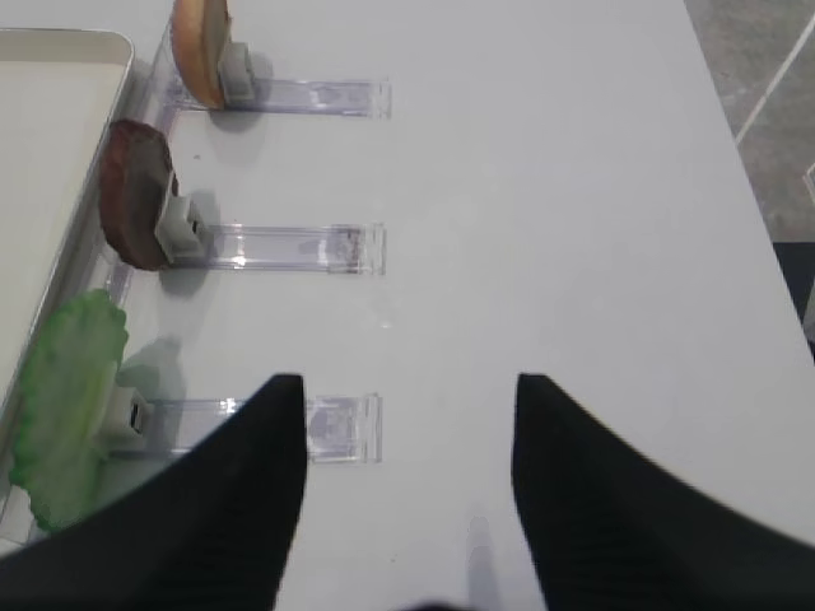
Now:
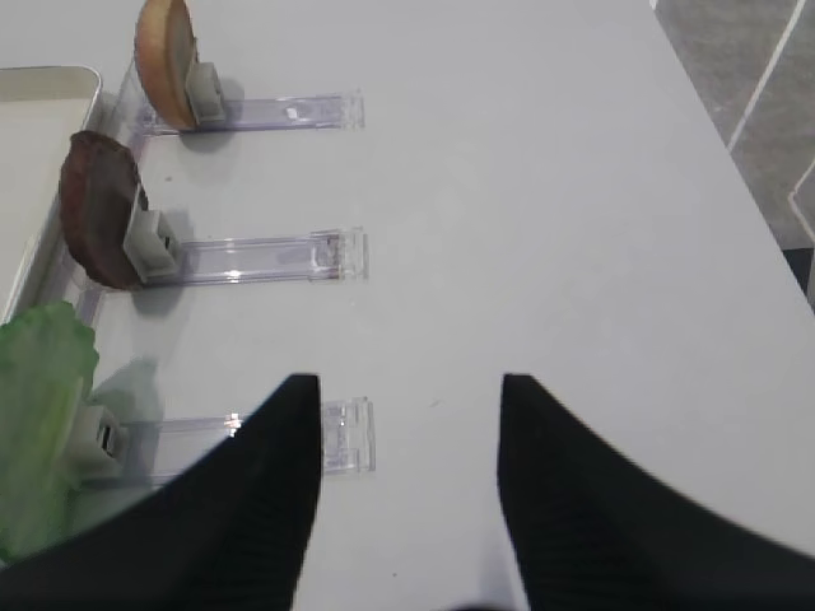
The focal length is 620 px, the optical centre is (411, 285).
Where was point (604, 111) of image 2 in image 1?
[627, 119]
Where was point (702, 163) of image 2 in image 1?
[717, 182]
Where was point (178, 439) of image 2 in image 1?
[199, 418]
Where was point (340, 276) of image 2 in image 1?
[358, 271]
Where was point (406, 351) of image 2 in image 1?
[416, 351]
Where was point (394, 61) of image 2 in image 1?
[423, 48]
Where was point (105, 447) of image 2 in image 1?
[133, 424]
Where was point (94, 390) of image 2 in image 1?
[122, 365]
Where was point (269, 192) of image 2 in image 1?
[293, 179]
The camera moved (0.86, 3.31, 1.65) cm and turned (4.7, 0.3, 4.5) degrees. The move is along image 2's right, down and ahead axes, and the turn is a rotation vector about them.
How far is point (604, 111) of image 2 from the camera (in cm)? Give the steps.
In image 1: (627, 119)
Lens distortion: small
Without the rotation = (627, 119) rotated by (-4.7, -0.3, -4.5) degrees = (608, 157)
Disparity in y = 157 - 111 = 46 px
Pixels from centre = 157 - 285 = -128 px
Depth = (focal length * move down - pixels from centre * move ahead) / disparity = (620 * 3.31 - (-128) * 1.65) / 46 = (2052.2 - (-211.2)) / 46 = 2263.4 / 46 = 49.2 cm
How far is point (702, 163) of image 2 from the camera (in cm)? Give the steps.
In image 1: (717, 182)
Lens distortion: small
Without the rotation = (717, 182) rotated by (-4.7, -0.3, -4.5) degrees = (703, 211)
Disparity in y = 211 - 163 = 48 px
Pixels from centre = 211 - 285 = -74 px
Depth = (focal length * move down - pixels from centre * move ahead) / disparity = (620 * 3.31 - (-74) * 1.65) / 48 = (2052.2 - (-122.1)) / 48 = 2174.3 / 48 = 45.3 cm
